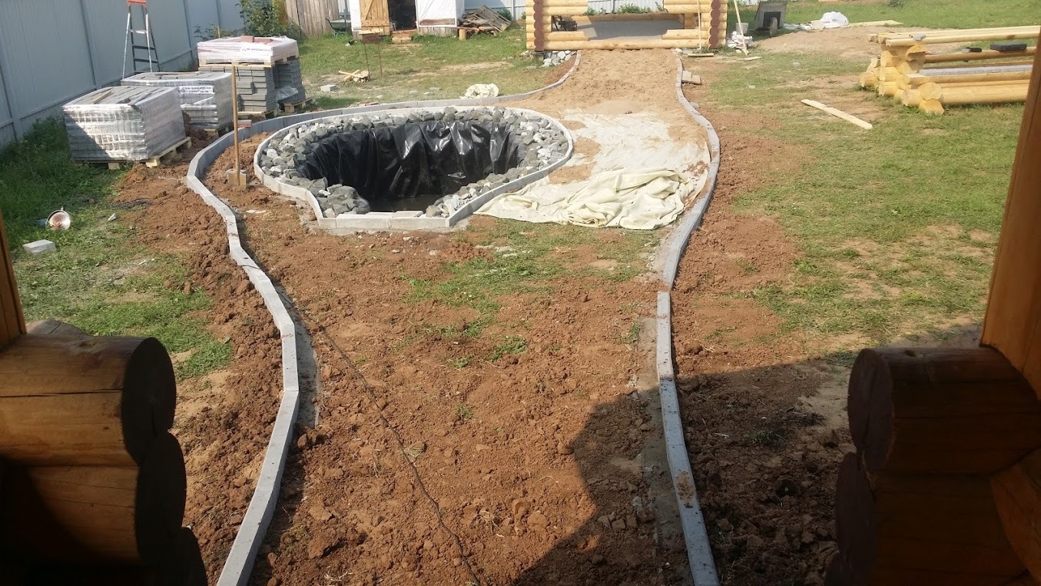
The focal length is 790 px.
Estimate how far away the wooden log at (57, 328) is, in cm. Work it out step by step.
Opposite edges: (26, 330), (85, 332)
Physical size: about 14.4 cm
Size in the image = sqrt((85 - 26)^2 + (332 - 330)^2) = 59 px
Depth = focal length * physical size / size in the image = 790 * 14.4 / 59 = 192.8 cm
